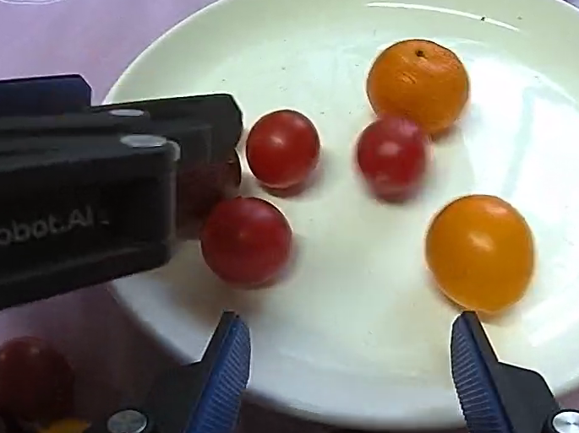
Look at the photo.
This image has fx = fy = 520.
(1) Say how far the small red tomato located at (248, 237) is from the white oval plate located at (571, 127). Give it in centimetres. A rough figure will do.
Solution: approx. 16 cm
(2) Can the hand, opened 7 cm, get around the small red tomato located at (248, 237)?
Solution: yep
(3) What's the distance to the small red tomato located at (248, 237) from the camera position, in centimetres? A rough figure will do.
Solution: approx. 17 cm
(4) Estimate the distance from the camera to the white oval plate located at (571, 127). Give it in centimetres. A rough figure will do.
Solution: approx. 23 cm
